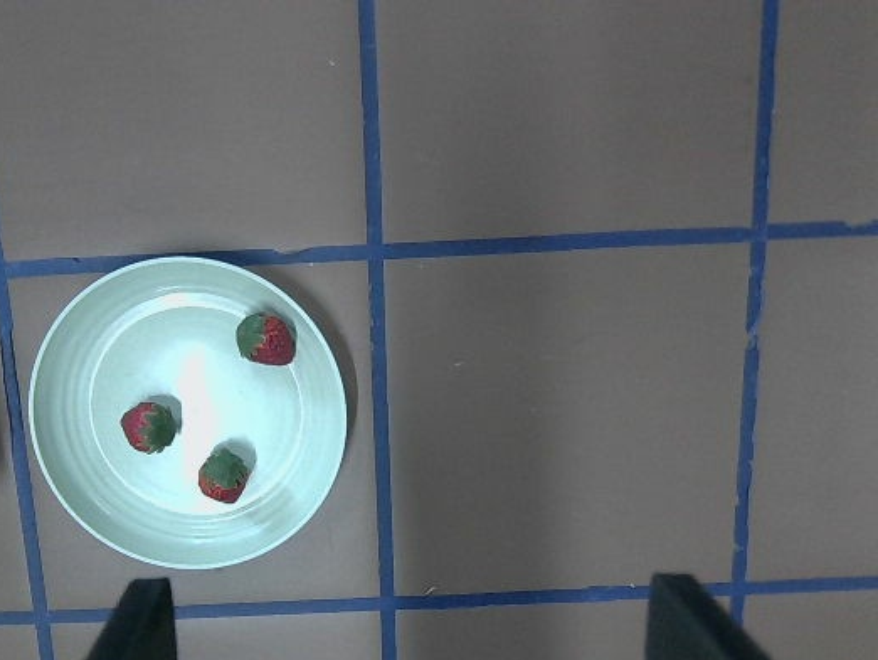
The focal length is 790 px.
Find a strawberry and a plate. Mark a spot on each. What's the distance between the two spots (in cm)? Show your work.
Strawberry: pixel (263, 335), depth ≈ 46.8 cm
Plate: pixel (147, 335), depth ≈ 49.6 cm
Offset in the image plane ≈ 7.6 cm
Depth offset = 49.6 - 46.8 = 2.8 cm
Total distance = √(offset in the image plane² + depth offset²) = √(7.6² + 2.8²) = 8.1 cm
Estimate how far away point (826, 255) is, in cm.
49.1
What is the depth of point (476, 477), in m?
0.52
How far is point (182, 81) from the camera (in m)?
0.47
